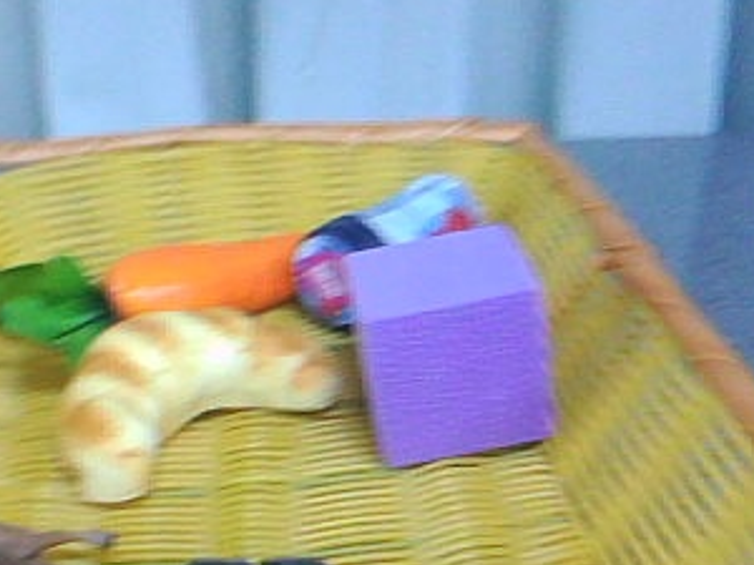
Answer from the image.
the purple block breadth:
0.063 meters
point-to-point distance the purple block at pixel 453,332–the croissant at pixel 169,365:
0.103 meters
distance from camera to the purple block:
0.412 meters
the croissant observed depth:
0.446 meters
